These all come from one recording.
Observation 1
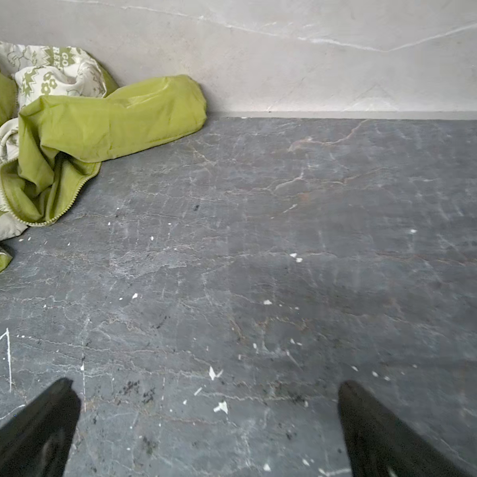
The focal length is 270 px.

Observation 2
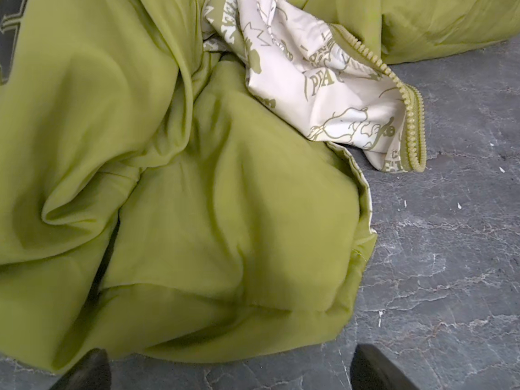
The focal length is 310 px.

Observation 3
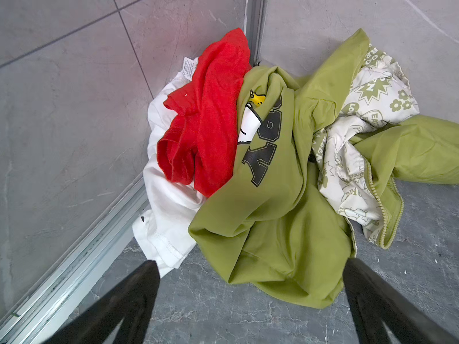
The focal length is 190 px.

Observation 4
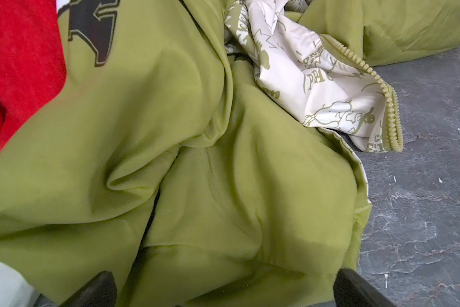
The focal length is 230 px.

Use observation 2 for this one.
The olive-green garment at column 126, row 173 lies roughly 0.115 m from the fingertips.
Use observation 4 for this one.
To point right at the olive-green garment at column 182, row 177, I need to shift 0.027 m left and 0.011 m up.
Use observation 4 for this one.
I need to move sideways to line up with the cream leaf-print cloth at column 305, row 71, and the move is 0.062 m right.
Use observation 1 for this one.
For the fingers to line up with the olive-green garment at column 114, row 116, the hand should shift 0.124 m left.
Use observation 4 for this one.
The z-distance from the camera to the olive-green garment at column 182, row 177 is 0.150 m.
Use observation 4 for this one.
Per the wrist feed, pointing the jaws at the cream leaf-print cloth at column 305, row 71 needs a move up.
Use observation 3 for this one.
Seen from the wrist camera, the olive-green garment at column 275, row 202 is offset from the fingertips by 0.028 m right.
